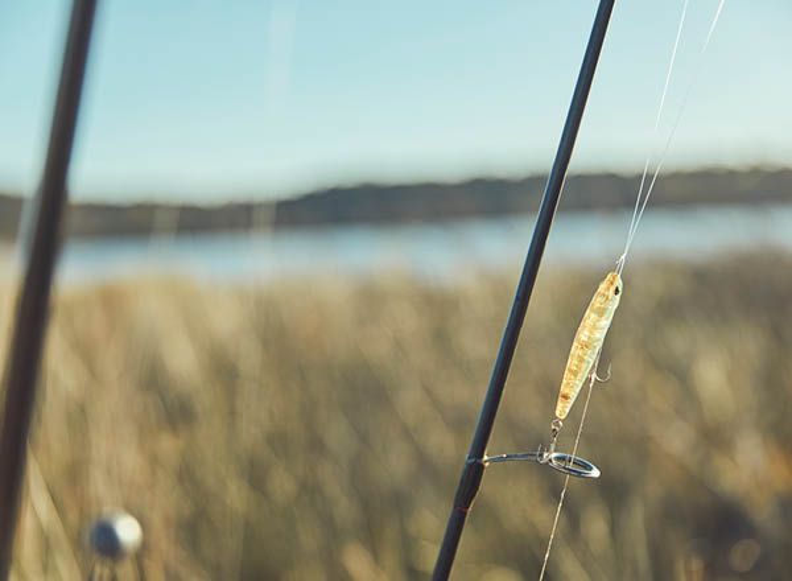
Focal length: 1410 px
width of the fishing lure (inches)?
=> 0.6 inches
I need the length of the fishing lure. [inches]
=> 3.3 inches
